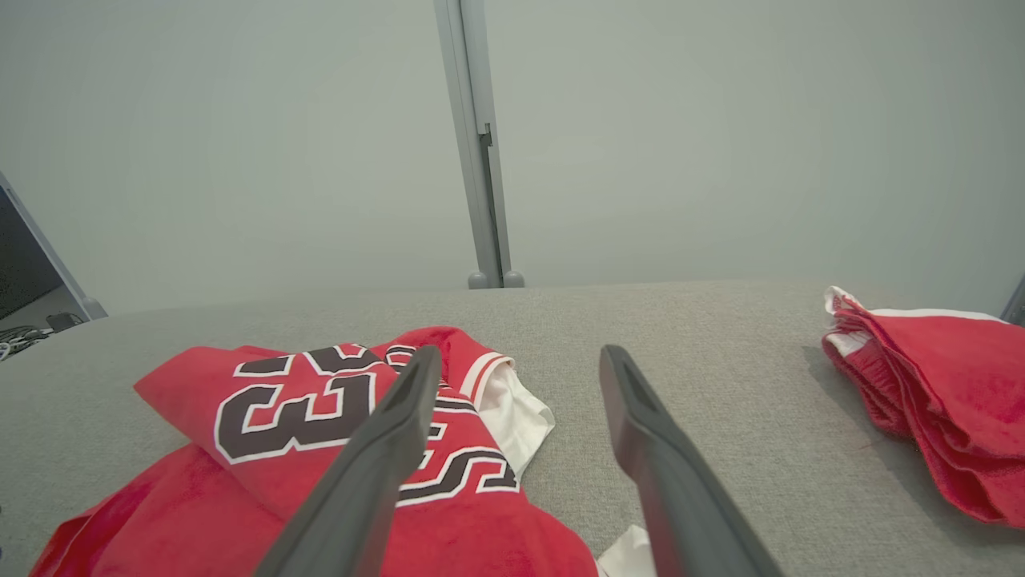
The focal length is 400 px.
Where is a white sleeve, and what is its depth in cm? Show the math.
Location: (517, 417)
Edges: (490, 374), (537, 449)
Apparent span = √((537 - 490)² + (449 - 374)²) = 89 px
Physical span ≈ 5.3 cm
Depth = focal length · physical span / apparent span = 400 · 5.3 / 89 = 23.8 cm
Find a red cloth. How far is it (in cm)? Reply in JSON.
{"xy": [930, 361], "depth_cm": 20.5}
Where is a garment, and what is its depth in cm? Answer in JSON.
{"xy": [268, 407], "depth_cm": 19.2}
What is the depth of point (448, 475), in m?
0.17
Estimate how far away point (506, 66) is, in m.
0.59
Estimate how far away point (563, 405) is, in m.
0.27
